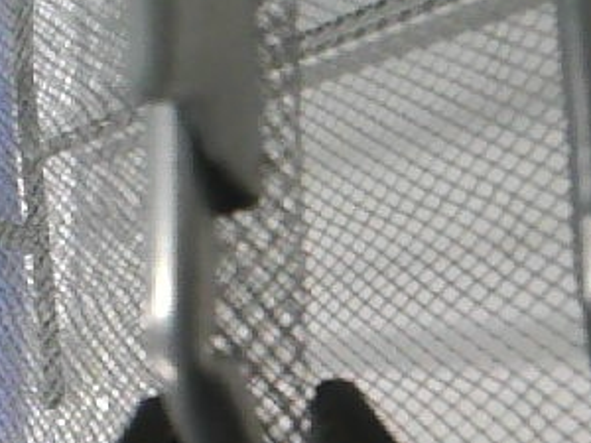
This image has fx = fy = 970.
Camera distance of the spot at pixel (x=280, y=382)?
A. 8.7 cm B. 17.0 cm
A.
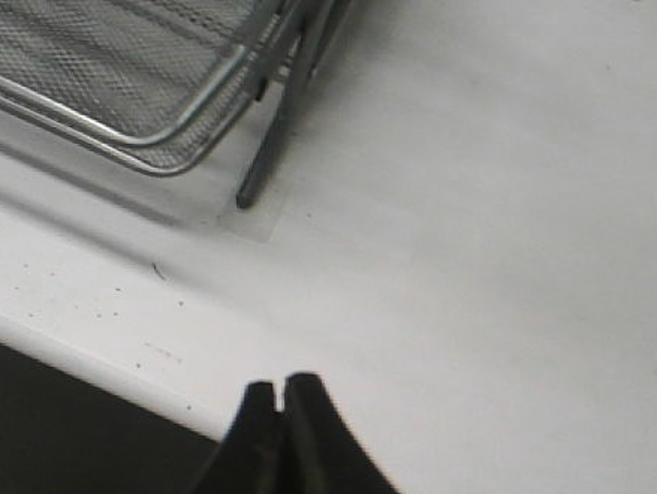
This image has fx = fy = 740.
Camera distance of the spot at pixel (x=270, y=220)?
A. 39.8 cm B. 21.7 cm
A.
